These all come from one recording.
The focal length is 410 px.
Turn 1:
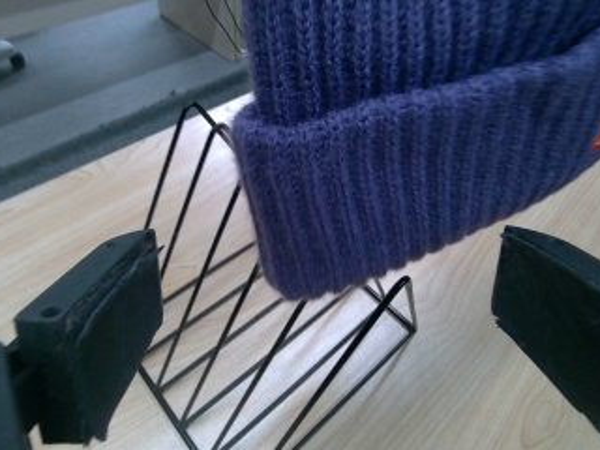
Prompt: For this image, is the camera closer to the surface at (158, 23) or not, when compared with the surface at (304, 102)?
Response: no

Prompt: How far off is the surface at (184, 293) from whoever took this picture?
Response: 34.5 cm

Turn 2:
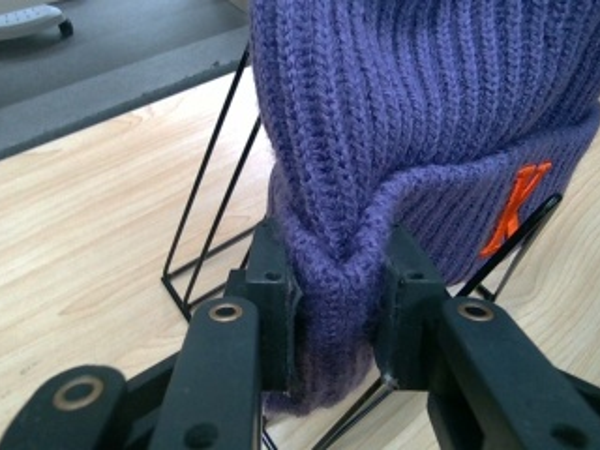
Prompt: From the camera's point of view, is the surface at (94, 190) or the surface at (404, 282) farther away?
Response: the surface at (94, 190)

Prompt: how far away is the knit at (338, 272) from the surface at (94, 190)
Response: 32.3 cm

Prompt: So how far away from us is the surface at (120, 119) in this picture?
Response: 40.2 cm

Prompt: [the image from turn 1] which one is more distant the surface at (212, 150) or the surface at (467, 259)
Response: the surface at (212, 150)

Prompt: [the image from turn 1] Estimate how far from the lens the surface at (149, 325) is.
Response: 8.5 cm

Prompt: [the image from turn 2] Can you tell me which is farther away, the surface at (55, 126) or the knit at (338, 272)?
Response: the surface at (55, 126)

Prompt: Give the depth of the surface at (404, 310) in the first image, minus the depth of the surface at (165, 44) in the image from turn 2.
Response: -118.0 cm

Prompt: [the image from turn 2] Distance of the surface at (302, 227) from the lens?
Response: 8.6 cm

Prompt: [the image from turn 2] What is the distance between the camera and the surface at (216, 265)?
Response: 30.6 cm

